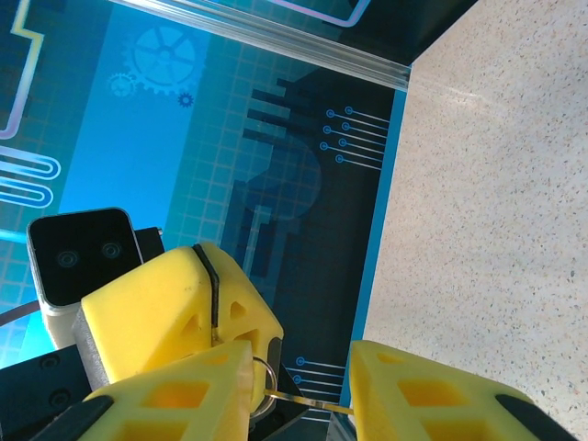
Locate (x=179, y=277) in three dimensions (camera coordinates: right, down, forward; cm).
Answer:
(-3.0, 1.3, 9.2)

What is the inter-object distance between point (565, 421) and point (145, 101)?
0.763 metres

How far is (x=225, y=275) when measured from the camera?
9.6 centimetres

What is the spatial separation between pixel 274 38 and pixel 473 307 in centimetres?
62.7

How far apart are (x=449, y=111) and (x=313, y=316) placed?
0.456 meters

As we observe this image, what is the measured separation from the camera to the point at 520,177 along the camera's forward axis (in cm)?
38.3

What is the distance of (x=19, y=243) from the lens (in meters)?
0.637

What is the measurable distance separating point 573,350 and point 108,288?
13.61 inches

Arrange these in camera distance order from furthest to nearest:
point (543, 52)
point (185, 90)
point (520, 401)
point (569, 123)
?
point (185, 90)
point (543, 52)
point (569, 123)
point (520, 401)

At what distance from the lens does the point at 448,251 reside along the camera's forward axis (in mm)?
477

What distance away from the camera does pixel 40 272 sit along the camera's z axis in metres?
0.149

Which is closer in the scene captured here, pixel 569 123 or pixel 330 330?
pixel 569 123

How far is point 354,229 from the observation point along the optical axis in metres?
0.770

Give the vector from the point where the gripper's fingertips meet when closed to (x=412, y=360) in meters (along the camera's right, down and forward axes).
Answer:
(0.024, -0.005, -0.016)

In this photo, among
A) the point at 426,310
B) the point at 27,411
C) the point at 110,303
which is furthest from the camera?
the point at 426,310

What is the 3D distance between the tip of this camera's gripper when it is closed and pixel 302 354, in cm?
67.7

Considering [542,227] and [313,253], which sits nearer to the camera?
[542,227]

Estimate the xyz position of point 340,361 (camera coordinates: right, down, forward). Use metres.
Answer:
(0.093, 0.285, 0.744)

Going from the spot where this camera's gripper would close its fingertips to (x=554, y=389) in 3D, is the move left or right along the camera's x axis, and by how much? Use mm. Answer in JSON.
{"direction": "right", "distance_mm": 215}

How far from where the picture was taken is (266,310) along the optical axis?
0.107m

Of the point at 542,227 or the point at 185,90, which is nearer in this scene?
the point at 542,227

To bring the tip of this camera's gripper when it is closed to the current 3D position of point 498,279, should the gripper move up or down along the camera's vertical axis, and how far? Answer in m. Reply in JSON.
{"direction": "down", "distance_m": 0.025}

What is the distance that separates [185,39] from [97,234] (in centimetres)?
67.7

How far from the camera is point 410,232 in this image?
1.930 ft

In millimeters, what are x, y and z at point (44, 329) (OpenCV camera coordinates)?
(-448, 188, 636)

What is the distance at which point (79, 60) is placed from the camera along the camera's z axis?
67.5 cm

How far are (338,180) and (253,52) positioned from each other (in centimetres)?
32.0
